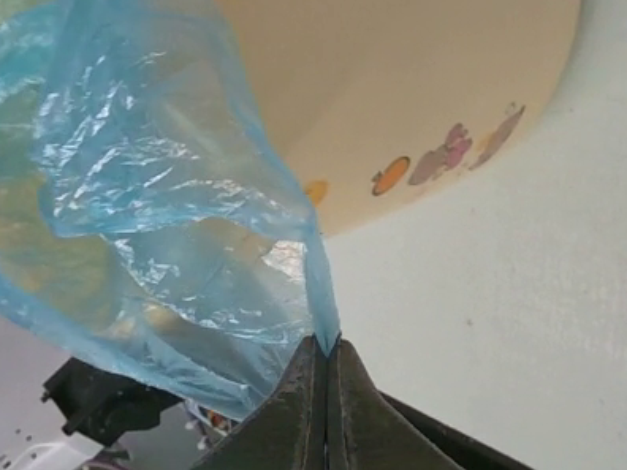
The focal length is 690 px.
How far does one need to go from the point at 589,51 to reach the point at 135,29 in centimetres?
24.9

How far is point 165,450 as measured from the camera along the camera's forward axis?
2.735ft

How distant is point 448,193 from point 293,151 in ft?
0.741

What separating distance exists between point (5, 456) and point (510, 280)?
49.8cm

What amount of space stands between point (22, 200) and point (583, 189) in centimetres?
27.5

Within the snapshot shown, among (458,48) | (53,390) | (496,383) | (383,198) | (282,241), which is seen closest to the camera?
(282,241)

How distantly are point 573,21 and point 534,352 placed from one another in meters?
0.190

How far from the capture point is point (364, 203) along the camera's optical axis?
0.276 metres

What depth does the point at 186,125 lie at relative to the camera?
16.8 centimetres

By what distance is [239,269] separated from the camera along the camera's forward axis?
0.161m

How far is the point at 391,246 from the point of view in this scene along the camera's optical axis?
47.4 centimetres

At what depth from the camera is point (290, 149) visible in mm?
215

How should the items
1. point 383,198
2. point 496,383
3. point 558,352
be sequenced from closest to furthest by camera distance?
point 383,198 → point 558,352 → point 496,383

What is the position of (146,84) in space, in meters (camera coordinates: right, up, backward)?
(-0.040, 0.036, -0.166)

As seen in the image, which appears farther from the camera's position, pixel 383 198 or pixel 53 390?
pixel 53 390

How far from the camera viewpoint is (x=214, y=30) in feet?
0.569

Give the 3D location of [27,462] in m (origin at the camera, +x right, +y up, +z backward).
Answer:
(-0.261, -0.209, -0.620)

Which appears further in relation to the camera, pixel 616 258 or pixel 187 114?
pixel 616 258

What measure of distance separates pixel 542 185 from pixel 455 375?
15.4 centimetres

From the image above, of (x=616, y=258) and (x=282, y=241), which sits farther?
(x=616, y=258)

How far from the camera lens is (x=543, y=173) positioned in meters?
0.369

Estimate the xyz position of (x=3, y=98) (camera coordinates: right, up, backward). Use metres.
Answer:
(-0.134, 0.059, -0.302)

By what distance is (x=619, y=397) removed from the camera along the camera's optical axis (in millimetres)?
369
